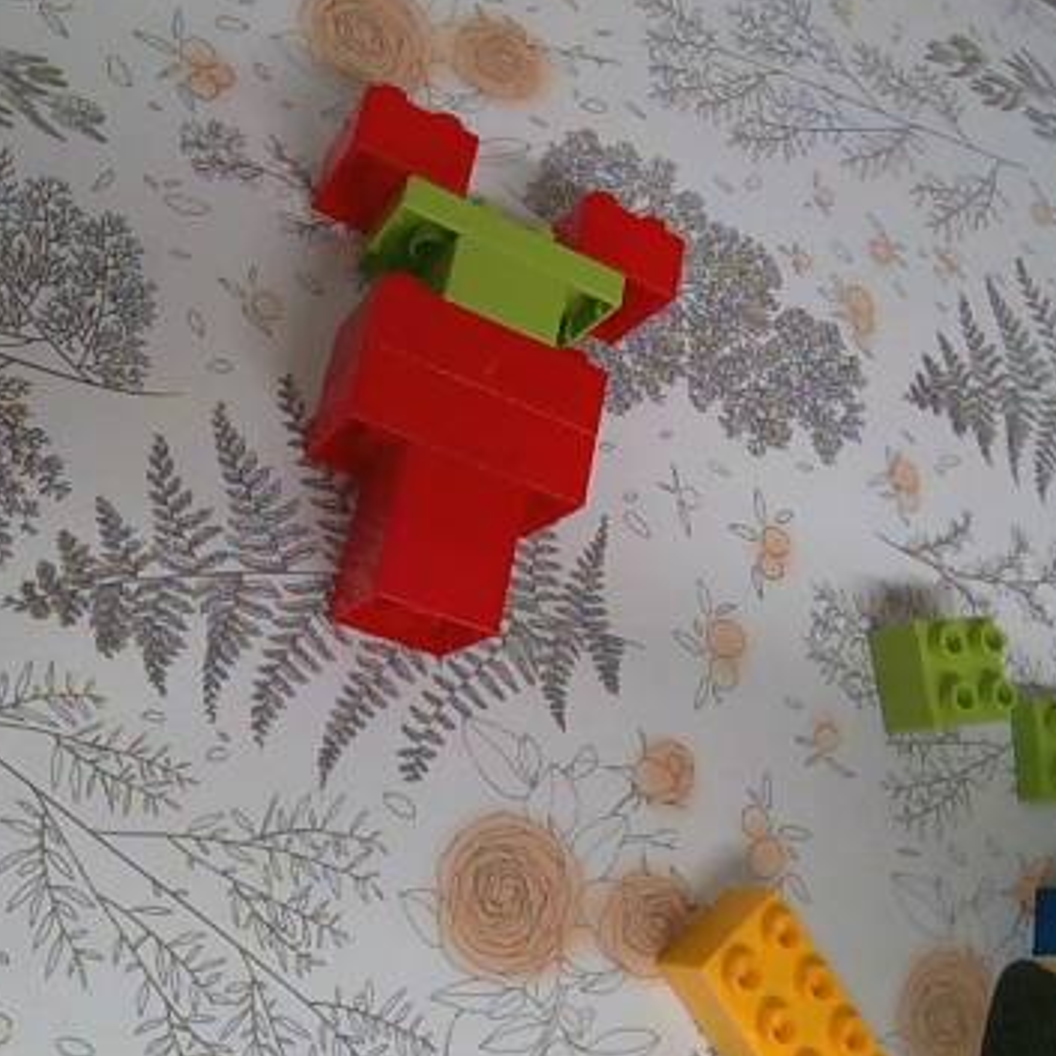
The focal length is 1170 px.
Prompt: Panning a tight window horizontally from the orange-yellow brick seen at (746, 970) toward the green brick seen at (937, 665): is that a pan to the left or right?
Response: right

Prompt: Between the green brick seen at (937, 665) and the orange-yellow brick seen at (746, 970), which has the smaller pixel column number, counting from the image's left edge: the orange-yellow brick seen at (746, 970) or the green brick seen at (937, 665)?
Response: the orange-yellow brick

Prompt: If you convert top-origin pixel y to y-up coordinates using y' = height - y, which has the larger y', the orange-yellow brick seen at (746, 970) or the green brick seen at (937, 665)?
Response: the green brick

